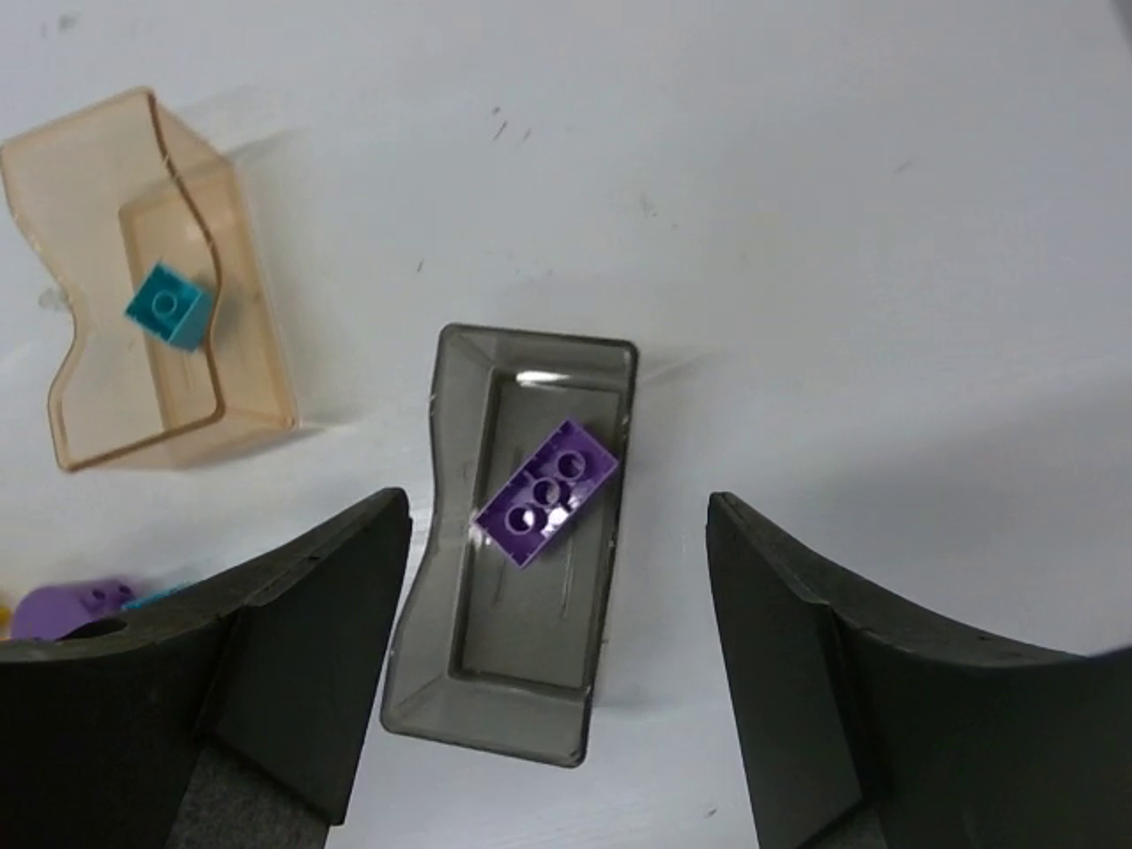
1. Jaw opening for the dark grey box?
84 mm
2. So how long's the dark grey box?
157 mm
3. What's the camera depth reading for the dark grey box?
271 mm
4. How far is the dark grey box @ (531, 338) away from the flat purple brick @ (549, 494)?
73 mm
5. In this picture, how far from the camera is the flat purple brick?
306 mm
